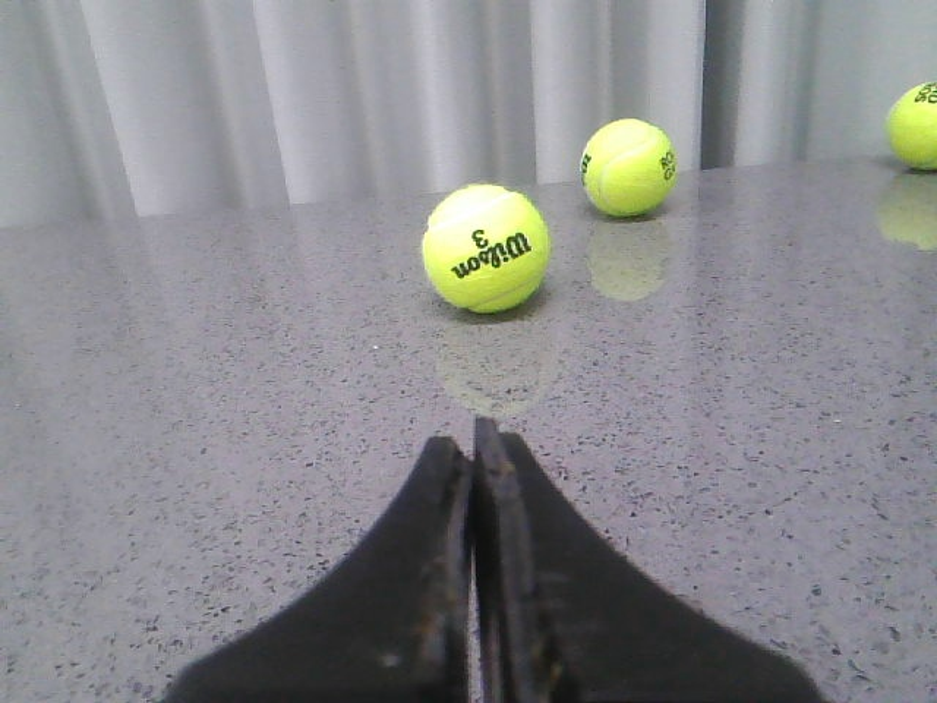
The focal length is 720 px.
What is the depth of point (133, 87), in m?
0.630
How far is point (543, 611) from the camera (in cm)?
6.4
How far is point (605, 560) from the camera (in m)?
0.075
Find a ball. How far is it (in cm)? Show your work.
Position in the image: (486, 245)
Endpoints: (423, 233), (548, 264)
Span in pixels = sqrt((548 - 423)**2 + (264 - 233)**2) = 129 px
Real span ~ 6.8 cm
Depth = focal length * real span / span in pixels = 720 * 6.8 / 129 = 38.0 cm
